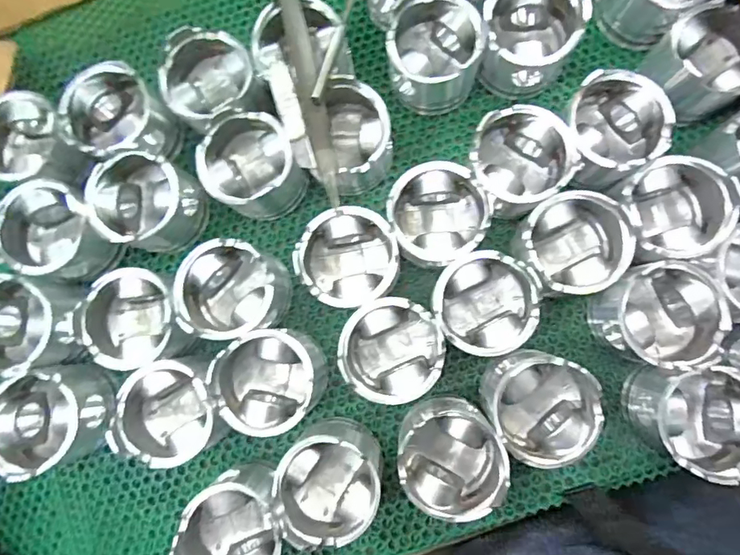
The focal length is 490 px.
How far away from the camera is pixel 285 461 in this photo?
436 millimetres

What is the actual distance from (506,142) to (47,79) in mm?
518

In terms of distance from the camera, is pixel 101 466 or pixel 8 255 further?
pixel 101 466

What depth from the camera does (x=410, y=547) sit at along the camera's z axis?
492mm

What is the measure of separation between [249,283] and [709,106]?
19.31 inches

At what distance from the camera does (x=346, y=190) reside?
50.9cm

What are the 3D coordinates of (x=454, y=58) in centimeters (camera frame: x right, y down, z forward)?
(8.7, -22.6, 49.0)

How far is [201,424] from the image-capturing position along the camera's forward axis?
451mm

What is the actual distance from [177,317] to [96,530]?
0.253 meters

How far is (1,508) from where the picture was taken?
0.516 meters

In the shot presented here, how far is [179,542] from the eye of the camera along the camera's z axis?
42.8cm

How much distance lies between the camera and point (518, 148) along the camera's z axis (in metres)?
0.477

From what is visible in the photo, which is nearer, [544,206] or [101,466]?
[544,206]

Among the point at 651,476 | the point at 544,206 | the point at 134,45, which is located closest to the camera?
the point at 544,206

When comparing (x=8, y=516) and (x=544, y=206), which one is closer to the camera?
(x=544, y=206)

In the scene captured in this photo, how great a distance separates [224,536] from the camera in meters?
0.471

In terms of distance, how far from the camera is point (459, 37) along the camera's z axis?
46.4 centimetres

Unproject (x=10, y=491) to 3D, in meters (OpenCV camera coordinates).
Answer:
(-0.371, 0.221, 0.518)

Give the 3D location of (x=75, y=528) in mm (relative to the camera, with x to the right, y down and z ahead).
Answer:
(-300, 255, 512)

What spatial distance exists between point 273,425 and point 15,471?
227 millimetres

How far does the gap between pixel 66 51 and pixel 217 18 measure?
0.183 m

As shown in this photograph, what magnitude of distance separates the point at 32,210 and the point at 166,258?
129mm

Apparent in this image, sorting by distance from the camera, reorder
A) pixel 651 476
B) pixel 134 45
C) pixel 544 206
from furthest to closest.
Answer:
pixel 134 45
pixel 651 476
pixel 544 206
